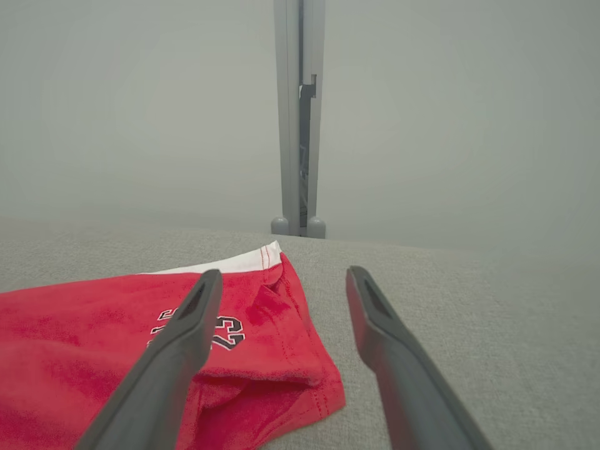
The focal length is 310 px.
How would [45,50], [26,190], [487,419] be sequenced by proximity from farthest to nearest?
[26,190] → [45,50] → [487,419]

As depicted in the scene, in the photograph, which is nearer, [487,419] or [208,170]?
[487,419]

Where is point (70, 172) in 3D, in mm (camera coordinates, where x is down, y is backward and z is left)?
(-122, -687, 531)

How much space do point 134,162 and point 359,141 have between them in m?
0.465

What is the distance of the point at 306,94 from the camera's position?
1.762ft

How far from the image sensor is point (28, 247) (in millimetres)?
316

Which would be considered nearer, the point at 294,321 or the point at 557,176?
the point at 294,321

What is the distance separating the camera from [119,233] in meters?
0.340

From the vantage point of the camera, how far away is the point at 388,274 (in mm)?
271

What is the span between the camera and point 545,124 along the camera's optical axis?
49.0 centimetres

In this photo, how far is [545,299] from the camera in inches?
9.60

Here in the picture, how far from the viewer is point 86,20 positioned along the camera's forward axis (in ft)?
1.713

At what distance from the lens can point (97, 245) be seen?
315mm

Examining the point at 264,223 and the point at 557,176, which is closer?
the point at 557,176

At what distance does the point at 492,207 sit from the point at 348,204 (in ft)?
0.827

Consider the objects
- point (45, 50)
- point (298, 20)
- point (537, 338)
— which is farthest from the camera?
point (45, 50)

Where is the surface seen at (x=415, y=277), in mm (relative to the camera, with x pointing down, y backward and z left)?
(45, -266, -98)

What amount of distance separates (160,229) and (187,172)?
1.050 feet

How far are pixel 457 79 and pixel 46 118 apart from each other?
78.2cm

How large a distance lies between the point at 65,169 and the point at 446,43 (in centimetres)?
79.2

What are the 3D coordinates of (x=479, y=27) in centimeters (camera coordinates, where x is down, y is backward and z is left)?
(-27.0, -45.0, -24.6)

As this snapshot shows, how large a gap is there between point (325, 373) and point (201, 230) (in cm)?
22.8

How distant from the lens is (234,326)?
196mm
